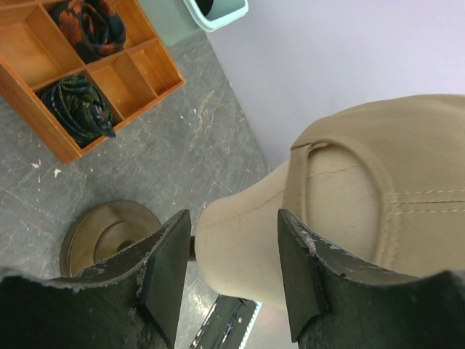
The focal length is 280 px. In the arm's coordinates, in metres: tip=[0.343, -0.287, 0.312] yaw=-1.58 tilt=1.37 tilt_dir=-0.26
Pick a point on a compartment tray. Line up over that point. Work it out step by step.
Compartment tray: pixel (29, 54)
Where the gripper would land: (32, 252)
Gap right in the picture ≈ -0.061 m
Gap up in the picture ≈ 0.240 m
Picture right, in the arm's axes = (cos(yaw), sin(yaw)) = (cos(-1.58), sin(-1.58)) = (-0.009, -1.000)
Picture up, in the arm's axes = (-sin(yaw), cos(yaw)) = (1.000, -0.009)
Move = gap right × picture right + gap up × picture up = -0.061 × (-0.009, -1.000) + 0.240 × (1.000, -0.009) = (0.241, 0.059) m
Target = tip + move = (0.343, -0.287) + (0.241, 0.059) = (0.584, -0.228) m
Length of the move = √(0.241² + 0.059²) = 0.248 m
Already lined up (within 0.02 m)? 0.248 ≥ 0.02, so no
